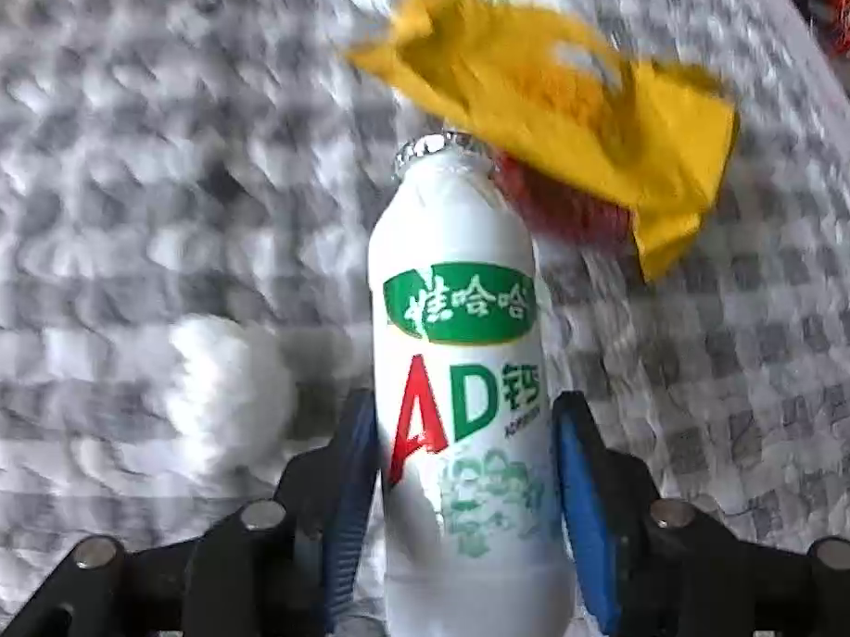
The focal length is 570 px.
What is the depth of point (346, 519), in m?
0.082
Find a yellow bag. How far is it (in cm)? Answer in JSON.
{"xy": [644, 141], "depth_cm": 16.8}
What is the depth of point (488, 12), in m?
0.171
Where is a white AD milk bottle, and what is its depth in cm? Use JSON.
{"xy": [479, 580], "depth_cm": 8.9}
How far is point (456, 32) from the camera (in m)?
0.162
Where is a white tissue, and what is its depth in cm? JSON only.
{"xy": [233, 400], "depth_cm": 13.3}
